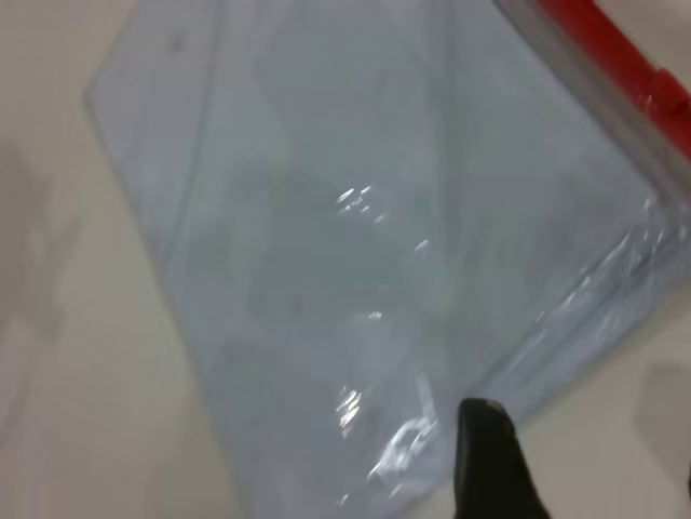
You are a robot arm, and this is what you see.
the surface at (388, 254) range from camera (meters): 0.246
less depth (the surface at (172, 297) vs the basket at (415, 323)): no basket visible
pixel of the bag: (356, 216)
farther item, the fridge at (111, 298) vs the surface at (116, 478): not found
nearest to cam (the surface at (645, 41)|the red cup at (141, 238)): no red cup in this image
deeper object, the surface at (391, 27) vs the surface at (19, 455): surface at (19, 455)
